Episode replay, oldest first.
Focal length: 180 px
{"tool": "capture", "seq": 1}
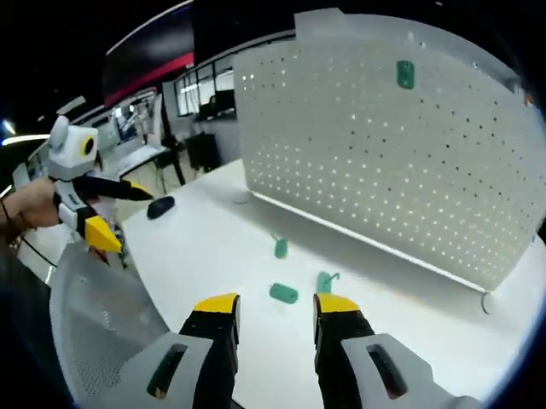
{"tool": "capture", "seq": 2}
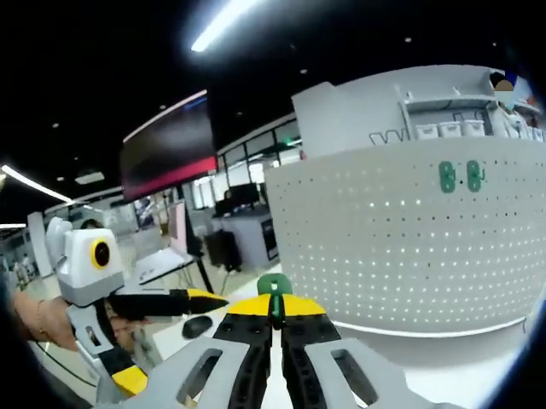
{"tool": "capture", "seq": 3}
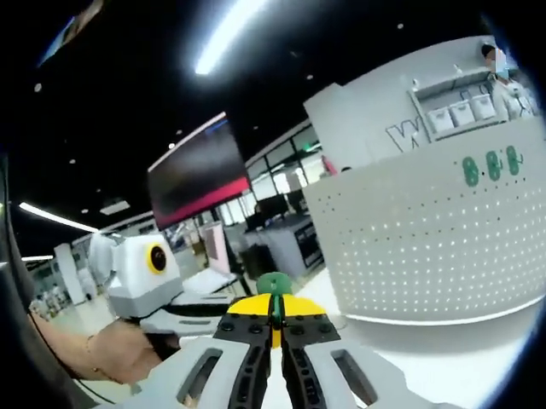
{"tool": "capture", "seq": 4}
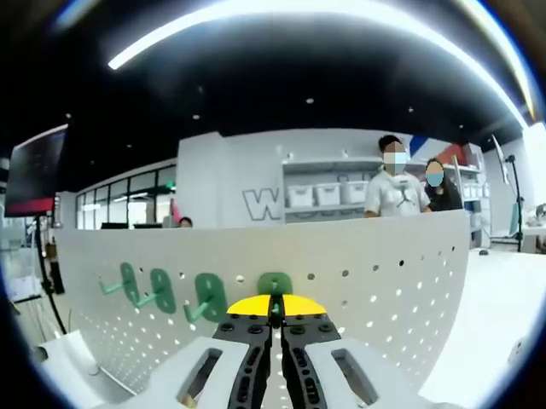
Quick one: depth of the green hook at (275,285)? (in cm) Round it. 12 cm
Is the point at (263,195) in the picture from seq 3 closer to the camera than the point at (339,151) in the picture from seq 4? nope
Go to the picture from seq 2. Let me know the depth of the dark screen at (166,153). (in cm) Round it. 61 cm
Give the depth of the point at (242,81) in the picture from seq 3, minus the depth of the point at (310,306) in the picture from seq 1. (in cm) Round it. 171 cm
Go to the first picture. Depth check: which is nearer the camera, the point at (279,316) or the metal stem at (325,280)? the point at (279,316)
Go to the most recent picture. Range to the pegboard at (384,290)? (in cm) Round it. 12 cm
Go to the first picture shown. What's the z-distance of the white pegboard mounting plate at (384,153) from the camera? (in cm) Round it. 23 cm
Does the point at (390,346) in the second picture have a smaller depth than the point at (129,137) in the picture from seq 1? yep
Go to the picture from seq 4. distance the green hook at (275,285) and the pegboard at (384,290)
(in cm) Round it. 9 cm
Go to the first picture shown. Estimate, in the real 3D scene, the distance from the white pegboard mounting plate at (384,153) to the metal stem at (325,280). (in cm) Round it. 22 cm
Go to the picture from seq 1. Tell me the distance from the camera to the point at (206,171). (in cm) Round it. 250 cm
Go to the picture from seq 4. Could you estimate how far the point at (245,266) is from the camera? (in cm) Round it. 13 cm
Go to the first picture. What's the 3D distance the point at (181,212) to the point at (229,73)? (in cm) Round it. 497 cm
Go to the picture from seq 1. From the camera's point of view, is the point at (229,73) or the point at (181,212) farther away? the point at (229,73)
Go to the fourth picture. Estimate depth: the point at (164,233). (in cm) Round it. 13 cm
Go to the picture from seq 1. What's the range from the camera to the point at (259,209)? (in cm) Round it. 44 cm
